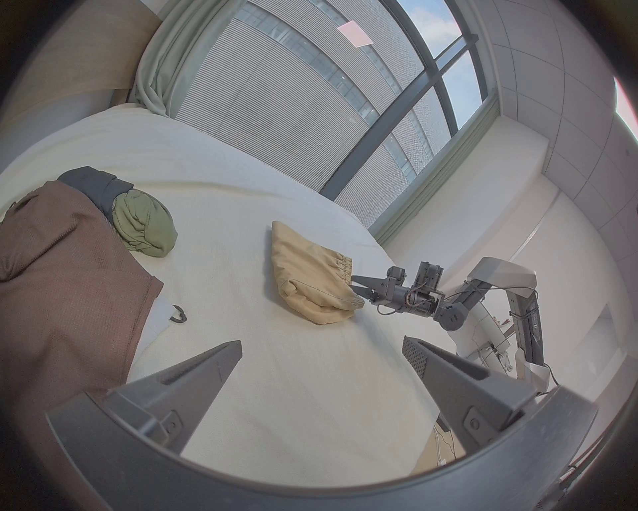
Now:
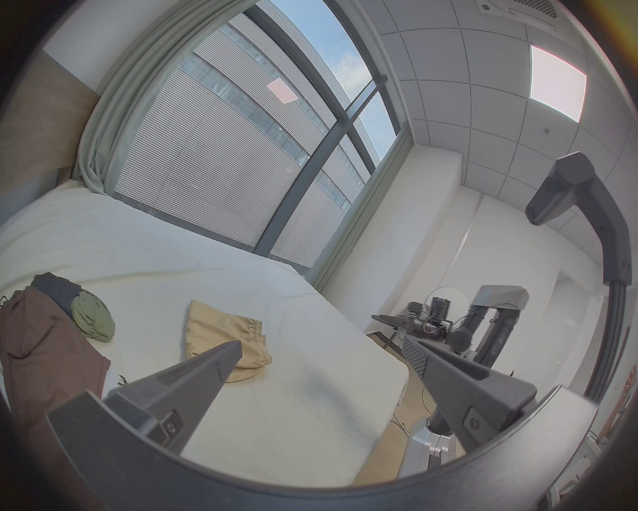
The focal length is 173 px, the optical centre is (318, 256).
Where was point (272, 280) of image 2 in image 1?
[343, 224]
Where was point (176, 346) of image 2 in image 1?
[258, 272]
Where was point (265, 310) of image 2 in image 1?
[343, 251]
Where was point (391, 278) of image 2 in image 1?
[453, 251]
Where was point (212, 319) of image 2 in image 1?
[300, 246]
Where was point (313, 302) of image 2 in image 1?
[380, 256]
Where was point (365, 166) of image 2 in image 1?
[447, 124]
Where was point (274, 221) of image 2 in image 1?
[347, 164]
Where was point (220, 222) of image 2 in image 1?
[290, 156]
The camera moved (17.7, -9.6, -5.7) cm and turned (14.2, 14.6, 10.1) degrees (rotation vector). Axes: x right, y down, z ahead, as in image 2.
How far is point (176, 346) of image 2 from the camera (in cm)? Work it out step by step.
Match in image 1: (258, 272)
Lens distortion: too large to triangulate
Estimated depth ~ 32.4 cm
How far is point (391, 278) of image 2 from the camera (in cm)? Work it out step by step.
Match in image 1: (453, 251)
Lens distortion: too large to triangulate
Estimated depth ~ 200.4 cm
